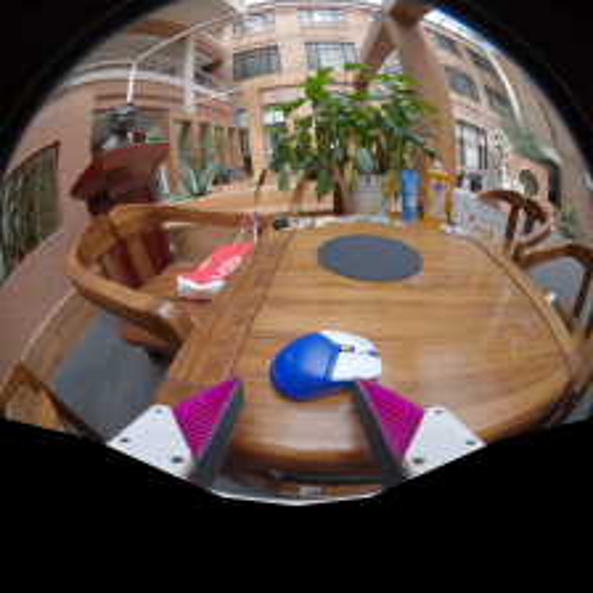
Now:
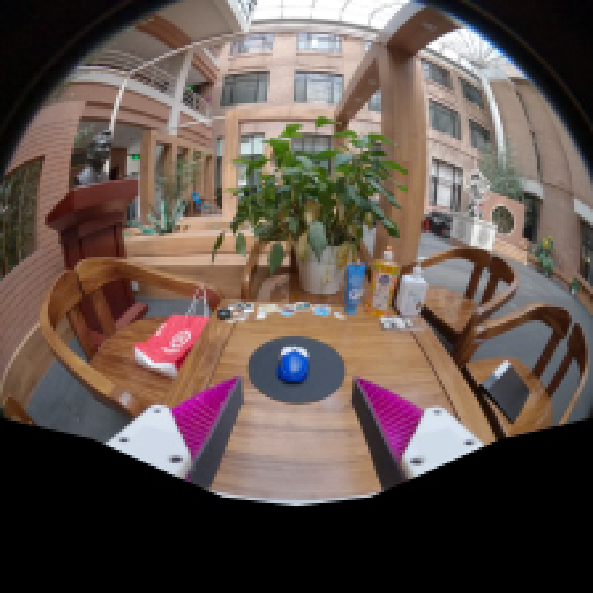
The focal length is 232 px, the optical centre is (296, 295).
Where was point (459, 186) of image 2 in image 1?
[484, 147]
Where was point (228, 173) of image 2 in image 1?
[255, 140]
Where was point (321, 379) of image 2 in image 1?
[399, 263]
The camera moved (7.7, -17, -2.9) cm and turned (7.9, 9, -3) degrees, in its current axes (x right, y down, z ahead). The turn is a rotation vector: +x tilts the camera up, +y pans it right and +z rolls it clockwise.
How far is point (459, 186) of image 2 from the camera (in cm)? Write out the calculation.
In image 1: (484, 147)
Lens distortion: too large to triangulate
Depth by eye ≈ 553.0 cm
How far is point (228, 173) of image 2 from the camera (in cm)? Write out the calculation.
In image 1: (255, 140)
Lens distortion: too large to triangulate
Depth by eye ≈ 398.0 cm
